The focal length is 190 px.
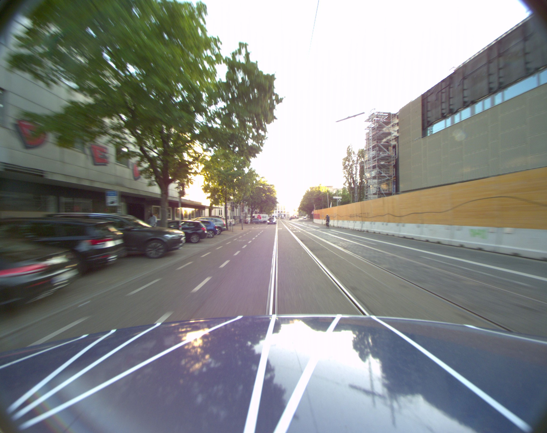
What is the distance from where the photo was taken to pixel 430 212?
35.6ft

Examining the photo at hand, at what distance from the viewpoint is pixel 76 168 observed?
10.3m

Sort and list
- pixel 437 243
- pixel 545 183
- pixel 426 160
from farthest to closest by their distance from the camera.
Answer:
1. pixel 426 160
2. pixel 437 243
3. pixel 545 183

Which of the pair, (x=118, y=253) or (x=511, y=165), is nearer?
(x=118, y=253)

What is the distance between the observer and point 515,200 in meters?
6.93

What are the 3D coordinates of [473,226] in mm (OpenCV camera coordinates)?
(8839, 369, 8546)

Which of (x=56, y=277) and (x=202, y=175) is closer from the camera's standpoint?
(x=56, y=277)

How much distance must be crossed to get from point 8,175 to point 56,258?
586 cm

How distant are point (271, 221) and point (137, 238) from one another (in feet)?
118

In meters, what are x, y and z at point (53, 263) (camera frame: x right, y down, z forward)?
(-4.24, 0.87, 3.69)

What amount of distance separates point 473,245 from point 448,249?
1.22m

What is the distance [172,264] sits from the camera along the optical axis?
7357 millimetres

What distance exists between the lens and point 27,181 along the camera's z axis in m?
7.38

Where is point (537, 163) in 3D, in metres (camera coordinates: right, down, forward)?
(23.75, -5.00, 17.38)

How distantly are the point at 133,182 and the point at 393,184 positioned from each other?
1536 inches

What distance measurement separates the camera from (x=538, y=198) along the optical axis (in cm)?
634

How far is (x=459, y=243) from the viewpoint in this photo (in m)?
9.09

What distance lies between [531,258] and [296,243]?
29.6 ft

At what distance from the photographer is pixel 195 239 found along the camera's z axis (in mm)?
12188

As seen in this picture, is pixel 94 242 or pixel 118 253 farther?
pixel 118 253

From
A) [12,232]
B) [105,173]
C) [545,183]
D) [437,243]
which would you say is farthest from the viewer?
[105,173]

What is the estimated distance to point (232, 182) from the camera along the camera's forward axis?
2062cm

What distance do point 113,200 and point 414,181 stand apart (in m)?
36.5
